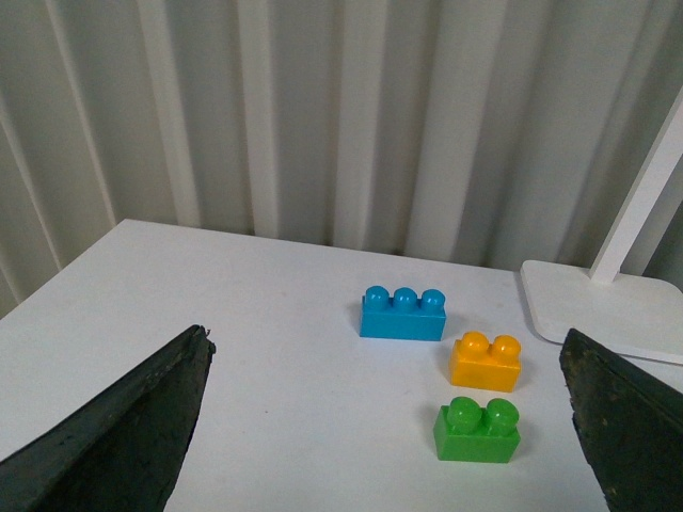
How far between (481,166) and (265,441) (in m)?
0.49

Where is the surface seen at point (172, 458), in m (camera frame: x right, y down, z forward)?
(-0.033, 0.039, 0.083)

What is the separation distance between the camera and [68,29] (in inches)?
23.99

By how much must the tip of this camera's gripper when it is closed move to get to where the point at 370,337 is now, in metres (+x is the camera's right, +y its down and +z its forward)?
(0.026, 0.072, 0.409)

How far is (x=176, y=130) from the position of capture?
25.97 inches

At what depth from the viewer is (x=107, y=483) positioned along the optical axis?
0.06 metres

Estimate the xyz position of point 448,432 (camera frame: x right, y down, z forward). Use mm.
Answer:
(92, 145, 362)

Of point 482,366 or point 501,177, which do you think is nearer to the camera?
point 482,366

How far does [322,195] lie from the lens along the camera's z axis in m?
0.72

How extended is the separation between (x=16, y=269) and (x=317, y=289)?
76.8 cm

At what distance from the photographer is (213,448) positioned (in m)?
0.38

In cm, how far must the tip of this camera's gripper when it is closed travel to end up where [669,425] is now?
5.5

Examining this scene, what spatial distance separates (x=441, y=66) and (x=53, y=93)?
2.003 ft

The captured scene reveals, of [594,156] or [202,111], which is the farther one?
[202,111]

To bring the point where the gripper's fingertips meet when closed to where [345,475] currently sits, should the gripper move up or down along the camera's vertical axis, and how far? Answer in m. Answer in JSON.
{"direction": "down", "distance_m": 0.165}

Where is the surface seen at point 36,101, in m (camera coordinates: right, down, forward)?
(-0.503, -0.265, 0.698)

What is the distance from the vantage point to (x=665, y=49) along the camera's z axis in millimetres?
529

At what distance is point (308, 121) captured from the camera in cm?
64.9

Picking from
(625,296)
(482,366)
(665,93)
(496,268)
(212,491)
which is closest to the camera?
(212,491)

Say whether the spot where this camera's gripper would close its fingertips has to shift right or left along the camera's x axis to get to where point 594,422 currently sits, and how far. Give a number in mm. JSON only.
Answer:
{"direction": "right", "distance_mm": 42}

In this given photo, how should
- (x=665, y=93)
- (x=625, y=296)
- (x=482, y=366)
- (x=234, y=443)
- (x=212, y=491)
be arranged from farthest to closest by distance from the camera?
(x=625, y=296) → (x=665, y=93) → (x=482, y=366) → (x=234, y=443) → (x=212, y=491)

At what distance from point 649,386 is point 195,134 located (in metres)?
0.71

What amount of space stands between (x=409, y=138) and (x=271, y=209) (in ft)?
0.82

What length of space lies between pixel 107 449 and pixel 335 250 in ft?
2.05

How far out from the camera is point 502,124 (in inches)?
24.14

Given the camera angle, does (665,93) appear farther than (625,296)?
No

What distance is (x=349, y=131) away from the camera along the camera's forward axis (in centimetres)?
63.1
